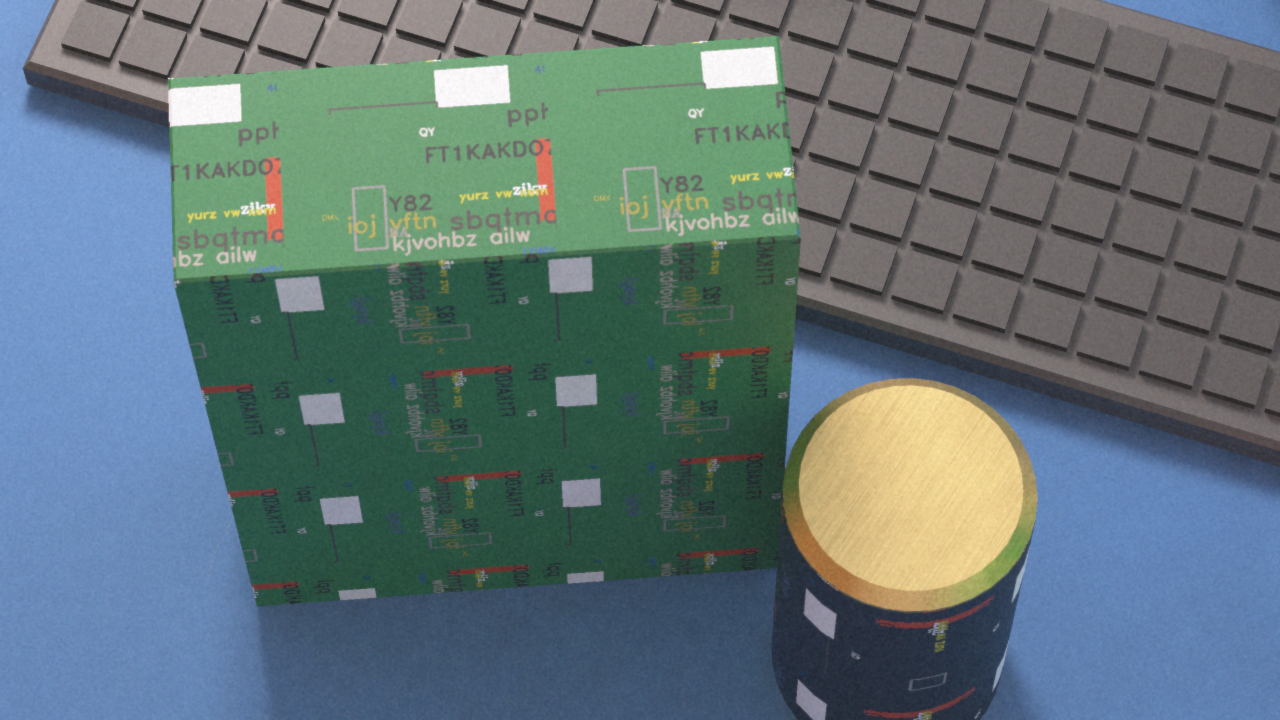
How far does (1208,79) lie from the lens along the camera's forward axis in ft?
3.791

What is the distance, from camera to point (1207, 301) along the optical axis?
3.684 ft

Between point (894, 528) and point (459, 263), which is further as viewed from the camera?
point (894, 528)

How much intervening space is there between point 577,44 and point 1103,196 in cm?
16.7

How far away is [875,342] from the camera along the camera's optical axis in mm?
1134

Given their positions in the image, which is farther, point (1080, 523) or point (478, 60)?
point (1080, 523)

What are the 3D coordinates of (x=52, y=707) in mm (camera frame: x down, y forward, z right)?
(99, 1088, -168)

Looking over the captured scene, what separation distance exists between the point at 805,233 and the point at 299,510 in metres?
0.187

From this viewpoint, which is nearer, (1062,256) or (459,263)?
(459,263)

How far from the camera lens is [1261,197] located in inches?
44.93

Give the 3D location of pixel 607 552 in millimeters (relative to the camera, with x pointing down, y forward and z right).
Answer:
(55, 1084, -9)

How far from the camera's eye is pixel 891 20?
3.822ft

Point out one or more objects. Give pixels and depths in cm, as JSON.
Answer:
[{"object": "box", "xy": [492, 314], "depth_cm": 94.2}]

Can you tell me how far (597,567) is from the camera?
1093 mm

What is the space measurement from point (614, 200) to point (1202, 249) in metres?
0.271

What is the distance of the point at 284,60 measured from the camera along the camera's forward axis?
1164 mm

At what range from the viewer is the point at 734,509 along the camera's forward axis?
1.063 metres

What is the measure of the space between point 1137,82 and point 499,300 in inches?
11.77
